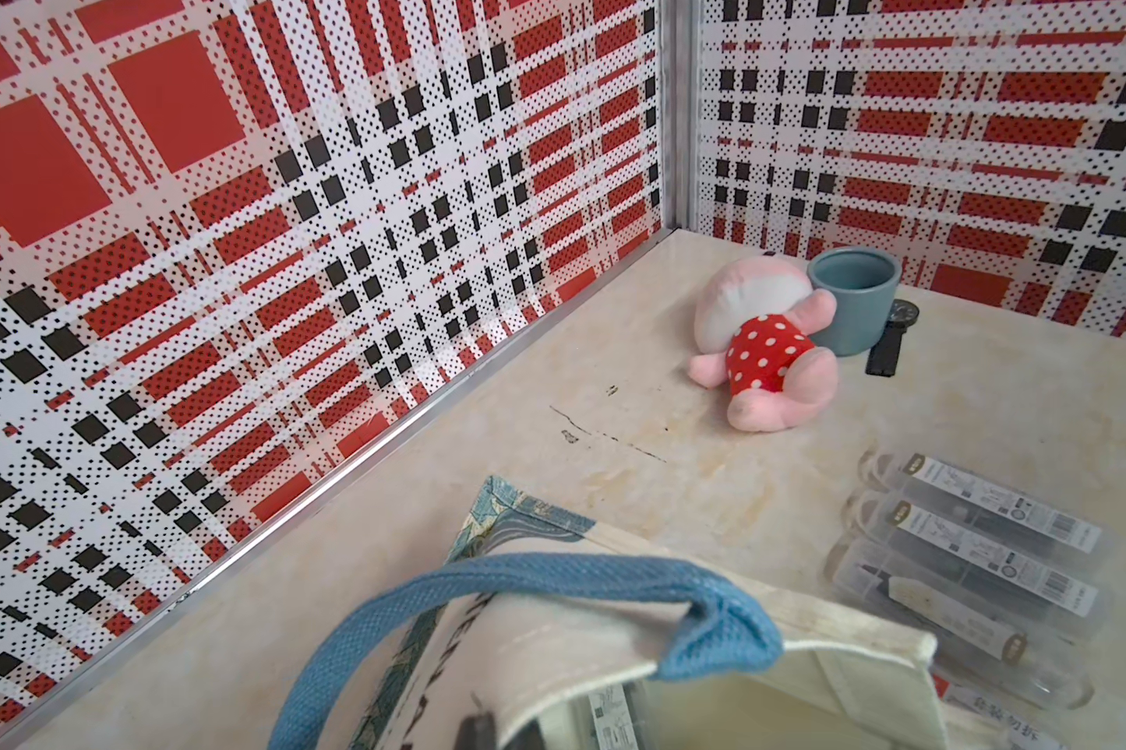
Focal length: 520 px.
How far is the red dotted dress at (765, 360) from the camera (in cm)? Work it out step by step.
Actual size ~ 5.8 cm
Opposite edges: (734, 335), (785, 376)
Size in pixels = sqrt((785 - 734)**2 + (376 - 335)**2) = 65 px
Distance from the camera = focal length * actual size / size in pixels = 520 * 5.8 / 65 = 46.4 cm
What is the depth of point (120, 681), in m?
0.495
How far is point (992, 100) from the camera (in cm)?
48.8
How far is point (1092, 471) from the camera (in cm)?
40.0
